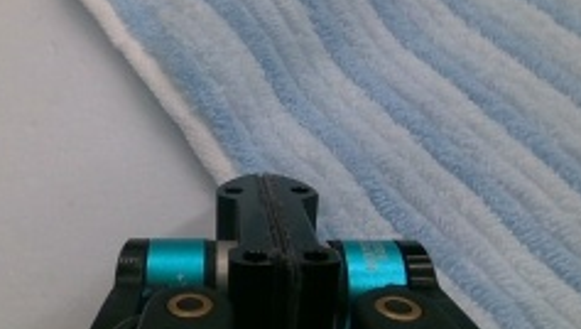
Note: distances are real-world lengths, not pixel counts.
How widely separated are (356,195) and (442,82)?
0.136 ft

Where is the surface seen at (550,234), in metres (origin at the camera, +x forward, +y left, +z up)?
(0.121, -0.054, -0.015)

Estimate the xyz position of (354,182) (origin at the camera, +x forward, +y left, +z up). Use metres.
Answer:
(0.124, -0.014, -0.004)

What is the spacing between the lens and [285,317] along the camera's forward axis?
3.08 inches

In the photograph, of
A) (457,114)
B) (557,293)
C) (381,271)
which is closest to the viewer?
(381,271)

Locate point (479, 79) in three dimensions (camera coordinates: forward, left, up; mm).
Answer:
(144, -47, 21)

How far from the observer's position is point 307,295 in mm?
76

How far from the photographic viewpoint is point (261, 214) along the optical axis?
0.088 m

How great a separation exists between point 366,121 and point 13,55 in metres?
0.096

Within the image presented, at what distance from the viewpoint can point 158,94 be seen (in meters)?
0.135

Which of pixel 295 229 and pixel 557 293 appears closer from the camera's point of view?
pixel 295 229

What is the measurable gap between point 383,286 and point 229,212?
0.029 metres

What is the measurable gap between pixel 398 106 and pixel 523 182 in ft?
0.108

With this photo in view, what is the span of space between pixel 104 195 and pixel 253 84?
0.156ft

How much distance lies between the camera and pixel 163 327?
0.210 feet

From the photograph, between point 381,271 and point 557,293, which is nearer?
point 381,271

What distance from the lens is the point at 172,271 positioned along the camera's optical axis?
0.080m

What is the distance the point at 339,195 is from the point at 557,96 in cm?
6.2

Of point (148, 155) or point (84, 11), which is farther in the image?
point (84, 11)

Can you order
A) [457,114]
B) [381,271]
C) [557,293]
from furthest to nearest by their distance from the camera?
1. [457,114]
2. [557,293]
3. [381,271]

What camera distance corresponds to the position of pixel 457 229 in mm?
120

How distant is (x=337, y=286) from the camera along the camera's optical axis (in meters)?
0.077

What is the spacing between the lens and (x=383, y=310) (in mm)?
72
